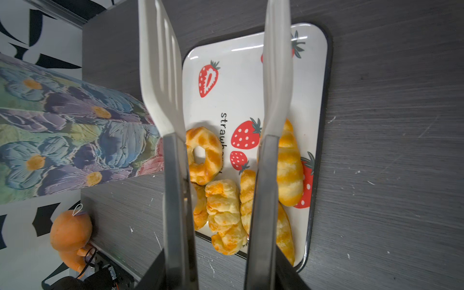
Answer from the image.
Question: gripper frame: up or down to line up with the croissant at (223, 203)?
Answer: In the gripper frame, pointing straight at the croissant at (223, 203) requires the gripper to move down.

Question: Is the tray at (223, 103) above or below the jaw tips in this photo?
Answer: In the photo, the tray at (223, 103) is above the jaw tips.

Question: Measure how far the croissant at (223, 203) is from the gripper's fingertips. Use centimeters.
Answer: 16.5 cm away.

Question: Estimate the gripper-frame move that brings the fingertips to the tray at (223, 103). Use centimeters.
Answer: 0.6 cm right, 1.8 cm up and 24.5 cm forward, gripper frame.

